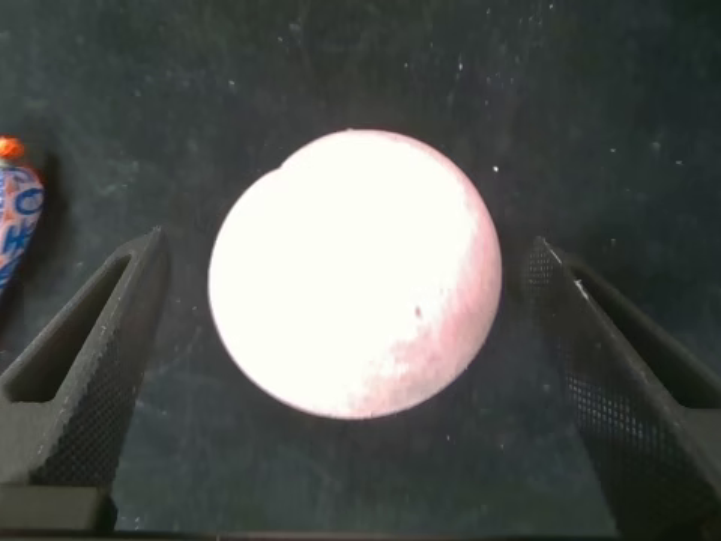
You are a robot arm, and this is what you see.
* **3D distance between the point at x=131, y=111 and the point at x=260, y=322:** 2.9 in
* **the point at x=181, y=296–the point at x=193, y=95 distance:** 2.4 in
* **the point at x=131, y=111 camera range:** 5.1 in
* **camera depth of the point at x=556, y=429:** 6.4 in
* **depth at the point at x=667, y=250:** 5.6 in
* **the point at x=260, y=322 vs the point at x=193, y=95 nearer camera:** The point at x=260, y=322
